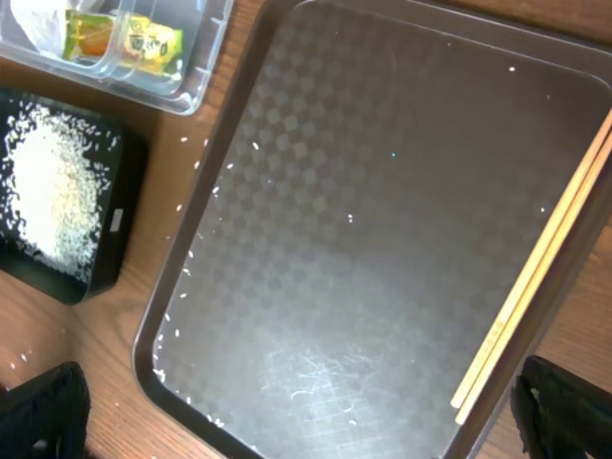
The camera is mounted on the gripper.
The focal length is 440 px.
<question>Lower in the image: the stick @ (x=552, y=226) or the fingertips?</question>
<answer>the fingertips</answer>
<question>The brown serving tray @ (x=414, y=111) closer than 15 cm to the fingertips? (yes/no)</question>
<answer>no</answer>
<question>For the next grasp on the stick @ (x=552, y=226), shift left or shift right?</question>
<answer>right</answer>
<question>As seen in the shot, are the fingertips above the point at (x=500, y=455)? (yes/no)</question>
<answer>yes</answer>
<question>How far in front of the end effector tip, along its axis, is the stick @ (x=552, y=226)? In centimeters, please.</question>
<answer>20.6 cm</answer>
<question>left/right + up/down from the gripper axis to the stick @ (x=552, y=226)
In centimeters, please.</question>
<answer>right by 17.9 cm, down by 4.6 cm</answer>
